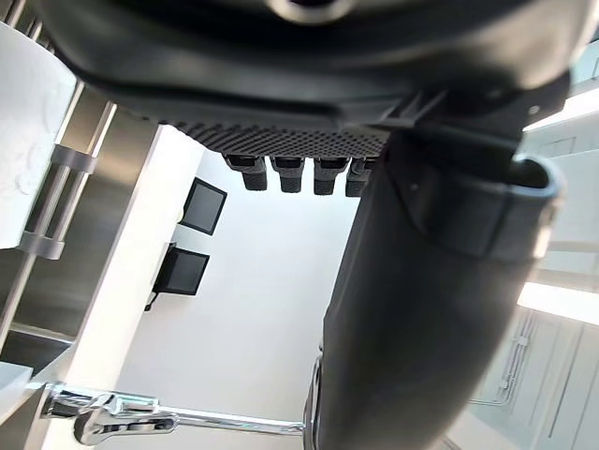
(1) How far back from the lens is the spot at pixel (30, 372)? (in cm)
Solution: 28.9cm
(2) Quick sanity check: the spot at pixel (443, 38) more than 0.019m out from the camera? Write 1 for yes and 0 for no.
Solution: 1
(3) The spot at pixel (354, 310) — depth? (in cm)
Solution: 5.5cm
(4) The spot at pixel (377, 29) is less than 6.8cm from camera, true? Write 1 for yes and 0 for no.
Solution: 1
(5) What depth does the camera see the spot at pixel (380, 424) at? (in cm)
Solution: 5.8cm
